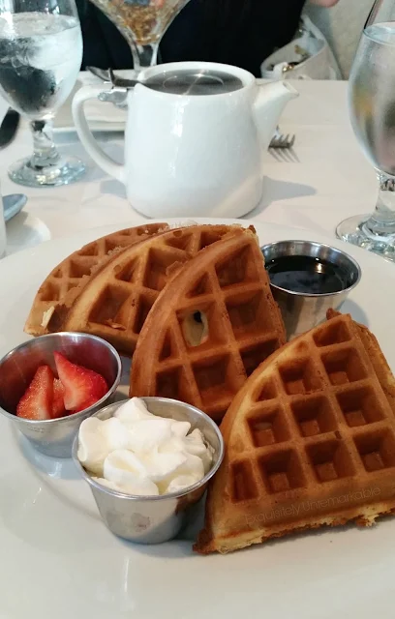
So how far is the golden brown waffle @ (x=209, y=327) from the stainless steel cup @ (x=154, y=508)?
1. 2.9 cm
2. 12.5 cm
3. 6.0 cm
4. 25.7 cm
2
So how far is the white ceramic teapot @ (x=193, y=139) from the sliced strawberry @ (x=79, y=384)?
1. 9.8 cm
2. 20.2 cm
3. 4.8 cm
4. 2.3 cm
2
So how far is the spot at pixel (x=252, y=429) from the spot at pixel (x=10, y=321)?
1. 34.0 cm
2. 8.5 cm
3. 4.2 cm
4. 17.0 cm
4
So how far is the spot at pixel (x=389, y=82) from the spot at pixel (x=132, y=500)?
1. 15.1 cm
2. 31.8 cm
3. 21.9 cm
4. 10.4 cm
2
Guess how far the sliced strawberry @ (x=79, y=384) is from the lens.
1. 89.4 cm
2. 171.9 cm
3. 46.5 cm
3
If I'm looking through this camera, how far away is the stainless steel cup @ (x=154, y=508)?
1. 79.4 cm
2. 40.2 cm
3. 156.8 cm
2
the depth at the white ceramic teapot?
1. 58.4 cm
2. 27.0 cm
1
